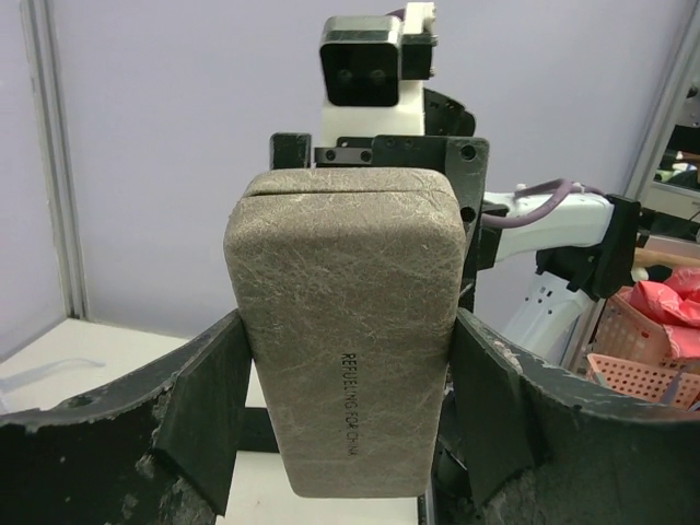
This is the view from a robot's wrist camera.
To fit around the grey case at (346, 256), the fingers should spread 61 millimetres.
The depth of the cloth at (669, 303) is 786 millimetres.
Measured point to point, the cloth at (669, 303) and the grey case at (346, 256) are 898 millimetres apart.
